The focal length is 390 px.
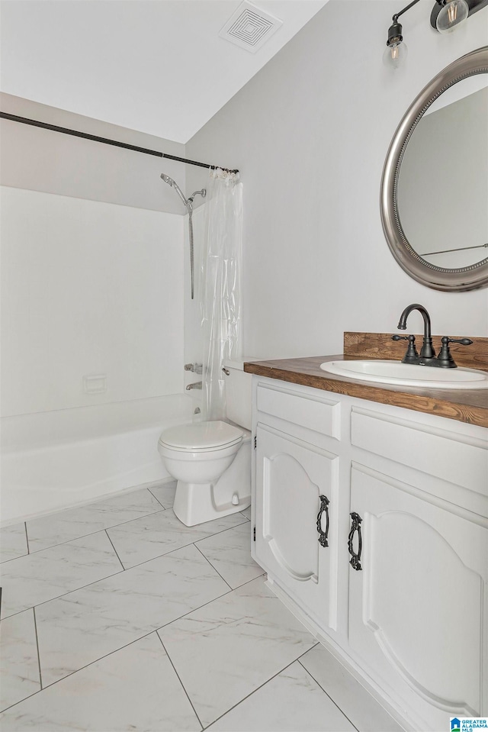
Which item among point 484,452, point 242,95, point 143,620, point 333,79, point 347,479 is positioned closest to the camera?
point 484,452

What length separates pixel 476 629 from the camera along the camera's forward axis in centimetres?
75

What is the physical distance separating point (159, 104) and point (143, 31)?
2.04 feet

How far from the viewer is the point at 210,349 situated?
2311 millimetres

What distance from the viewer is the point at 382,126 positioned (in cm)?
143

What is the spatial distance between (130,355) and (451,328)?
2.27m

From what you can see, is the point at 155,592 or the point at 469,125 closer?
the point at 469,125

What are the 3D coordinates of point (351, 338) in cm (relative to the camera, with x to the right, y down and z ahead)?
(44, -11, 158)

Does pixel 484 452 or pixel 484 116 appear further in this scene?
pixel 484 116

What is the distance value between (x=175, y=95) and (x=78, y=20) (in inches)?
27.1

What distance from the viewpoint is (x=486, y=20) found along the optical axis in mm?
1102

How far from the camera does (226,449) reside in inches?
74.1

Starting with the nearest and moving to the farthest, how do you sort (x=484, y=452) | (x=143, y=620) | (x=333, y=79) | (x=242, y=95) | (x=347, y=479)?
(x=484, y=452) → (x=347, y=479) → (x=143, y=620) → (x=333, y=79) → (x=242, y=95)

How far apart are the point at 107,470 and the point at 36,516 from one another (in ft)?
1.32

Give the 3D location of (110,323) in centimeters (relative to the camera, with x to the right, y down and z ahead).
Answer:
(-97, -31, 281)

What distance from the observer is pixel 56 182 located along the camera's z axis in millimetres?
2543

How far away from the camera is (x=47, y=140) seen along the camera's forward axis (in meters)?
2.50

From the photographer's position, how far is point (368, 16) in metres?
1.47

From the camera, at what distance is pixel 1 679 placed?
1098mm

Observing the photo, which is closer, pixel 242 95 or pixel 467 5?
pixel 467 5

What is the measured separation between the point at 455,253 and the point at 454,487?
0.77 meters

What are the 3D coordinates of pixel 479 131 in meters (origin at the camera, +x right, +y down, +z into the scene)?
(0.69, -0.68, 1.14)

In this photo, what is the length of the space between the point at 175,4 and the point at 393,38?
1.06 m
